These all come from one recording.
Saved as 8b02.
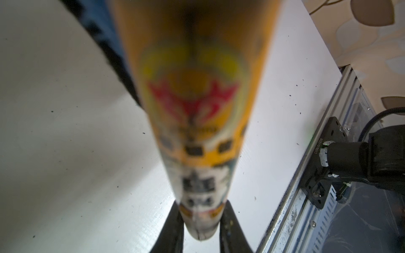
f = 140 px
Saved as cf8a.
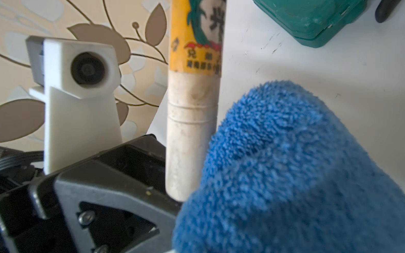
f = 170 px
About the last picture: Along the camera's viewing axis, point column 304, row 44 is 22.4 centimetres out.
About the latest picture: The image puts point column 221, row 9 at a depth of 6.1 centimetres.
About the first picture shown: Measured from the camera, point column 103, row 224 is 14.7 centimetres away.
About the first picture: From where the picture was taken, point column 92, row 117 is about 15.4 centimetres away.
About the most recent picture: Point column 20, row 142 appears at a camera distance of 51.6 centimetres.
